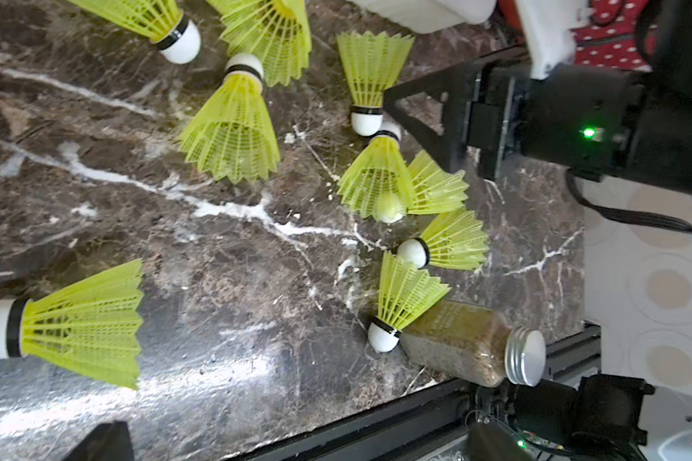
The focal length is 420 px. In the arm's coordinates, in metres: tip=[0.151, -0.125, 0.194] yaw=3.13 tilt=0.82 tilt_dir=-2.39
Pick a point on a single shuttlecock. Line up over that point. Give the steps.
Single shuttlecock: at (79, 324)
Where the gripper would land: (127, 332)
Error right in the image ≈ -0.019 m
Error up in the image ≈ 0.004 m
Image right, in the arm's axes = (cos(yaw), sin(yaw)) = (cos(3.13), sin(3.13)) = (-1.000, 0.012)
Image up, in the arm's axes = (-sin(yaw), cos(yaw)) = (-0.012, -1.000)
Move = error right * image right + error up * image up = -0.019 * (-1.000, 0.012) + 0.004 * (-0.012, -1.000) = (0.019, -0.004) m
Goal = tip + move = (0.151, -0.125) + (0.019, -0.004) = (0.170, -0.129) m
Length of the move = sqrt(0.019^2 + (-0.004)^2) = 0.019 m
Lined up to begin with (within 0.02 m)? 0.019 < 0.02, so yes
